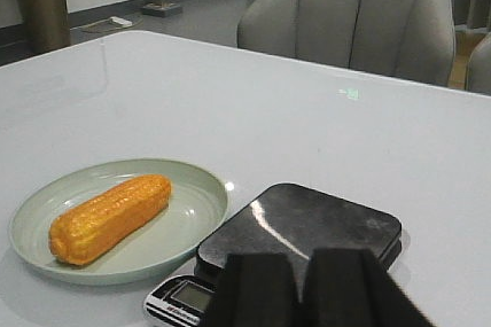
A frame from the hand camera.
> To pick up the corn at (92,227), how wide is it across? Roughly is fine.
~4 cm
> How long is the corn at (92,227) in actual size? Roughly is fine.
~13 cm
> What's the distance to the corn at (92,227) from the camera position? Roughly is fine.
~48 cm
